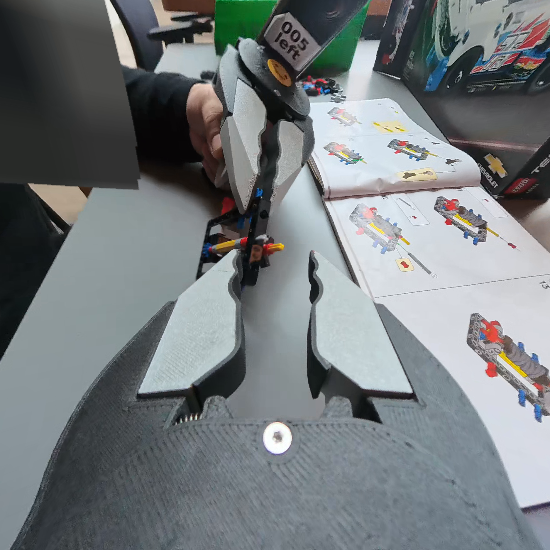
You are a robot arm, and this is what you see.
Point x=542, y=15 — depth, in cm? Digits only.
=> 23
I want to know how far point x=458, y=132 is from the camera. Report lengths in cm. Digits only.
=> 33
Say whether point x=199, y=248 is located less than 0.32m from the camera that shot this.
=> Yes
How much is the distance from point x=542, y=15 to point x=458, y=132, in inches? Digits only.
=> 4
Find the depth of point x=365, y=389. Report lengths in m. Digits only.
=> 0.06
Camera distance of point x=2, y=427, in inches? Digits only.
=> 6
